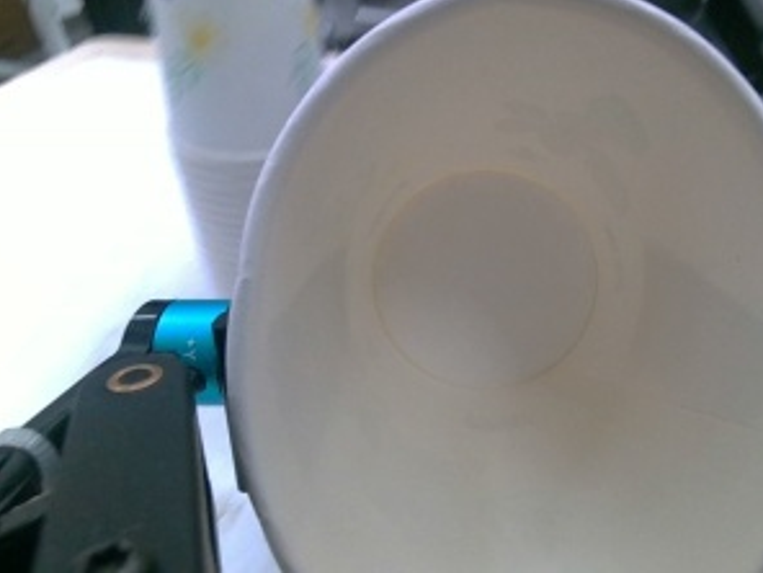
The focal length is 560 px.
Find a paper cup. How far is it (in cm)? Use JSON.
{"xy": [233, 6], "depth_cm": 19.0}
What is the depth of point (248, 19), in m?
0.193
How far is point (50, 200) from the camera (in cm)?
36.6
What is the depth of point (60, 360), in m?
0.262
